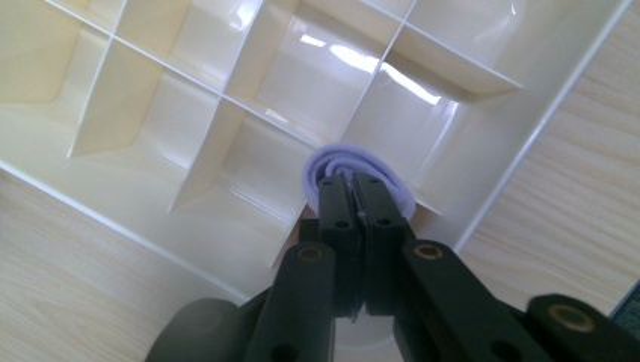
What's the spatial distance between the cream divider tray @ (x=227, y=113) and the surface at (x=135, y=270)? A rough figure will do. 14 cm
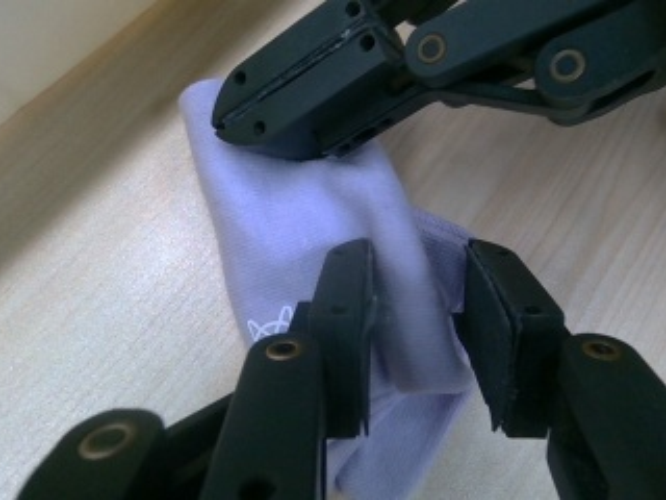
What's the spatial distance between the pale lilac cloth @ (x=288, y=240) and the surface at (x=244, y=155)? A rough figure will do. 2 cm
